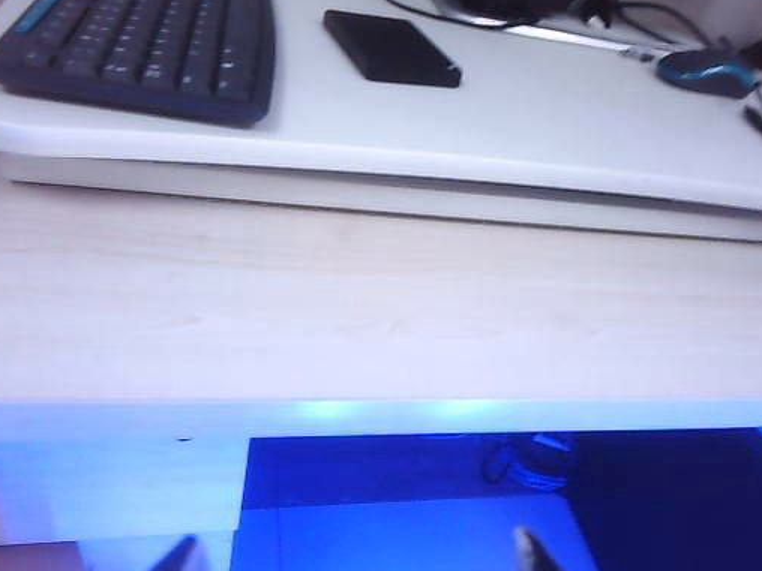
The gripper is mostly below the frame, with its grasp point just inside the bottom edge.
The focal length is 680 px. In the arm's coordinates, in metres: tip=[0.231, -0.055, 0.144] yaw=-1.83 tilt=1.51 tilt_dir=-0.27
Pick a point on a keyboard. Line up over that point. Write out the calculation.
Keyboard: at (141, 17)
Going straight down, the gripper lands: below the image
Error right in the image ≈ -0.166 m
Error up in the image ≈ 0.389 m
Image right, in the arm's axes = (cos(yaw), sin(yaw)) = (cos(-1.83), sin(-1.83)) = (-0.256, -0.967)
Image up, in the arm's axes = (-sin(yaw), cos(yaw)) = (0.967, -0.256)
Move = error right · image right + error up · image up = -0.166 · (-0.256, -0.967) + 0.389 · (0.967, -0.256) = (0.419, 0.061) m
New position = tip + move = (0.231, -0.055) + (0.419, 0.061) = (0.650, 0.006) m
Distance to move = √(0.419² + 0.061²) = 0.423 m
Lined up already (within 0.02 m)? 0.423 ≥ 0.02, so no
